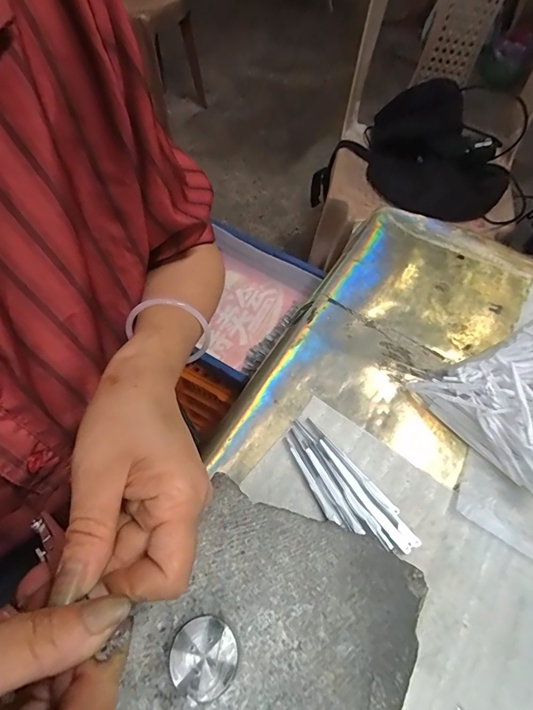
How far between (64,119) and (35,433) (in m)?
0.186

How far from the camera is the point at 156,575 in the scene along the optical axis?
0.533ft

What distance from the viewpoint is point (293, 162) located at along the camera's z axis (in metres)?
1.655

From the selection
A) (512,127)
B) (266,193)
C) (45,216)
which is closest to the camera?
(45,216)

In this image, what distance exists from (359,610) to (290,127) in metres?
2.023

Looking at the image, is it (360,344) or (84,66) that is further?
(360,344)

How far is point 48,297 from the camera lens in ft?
0.728

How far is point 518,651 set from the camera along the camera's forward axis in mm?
256

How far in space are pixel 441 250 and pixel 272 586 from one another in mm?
427

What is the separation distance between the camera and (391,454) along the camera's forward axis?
12.86 inches

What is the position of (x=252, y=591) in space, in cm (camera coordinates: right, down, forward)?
(-0.8, 13.8, 22.1)

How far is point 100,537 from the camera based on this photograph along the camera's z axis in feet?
0.556

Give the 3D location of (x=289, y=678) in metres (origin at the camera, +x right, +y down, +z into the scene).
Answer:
(0.012, 0.172, 0.200)

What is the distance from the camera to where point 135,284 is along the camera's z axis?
291mm

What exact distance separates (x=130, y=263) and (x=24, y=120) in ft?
0.343

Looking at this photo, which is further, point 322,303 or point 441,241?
point 441,241

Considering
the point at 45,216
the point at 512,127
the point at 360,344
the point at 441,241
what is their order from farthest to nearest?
the point at 512,127 → the point at 441,241 → the point at 360,344 → the point at 45,216

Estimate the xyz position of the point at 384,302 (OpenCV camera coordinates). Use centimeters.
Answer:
(13.0, -5.8, 41.7)

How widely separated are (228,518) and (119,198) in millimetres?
221

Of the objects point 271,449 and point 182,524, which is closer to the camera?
point 182,524

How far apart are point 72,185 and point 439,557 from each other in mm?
365

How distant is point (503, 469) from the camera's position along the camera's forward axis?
0.316 meters

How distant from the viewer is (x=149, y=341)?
9.26 inches
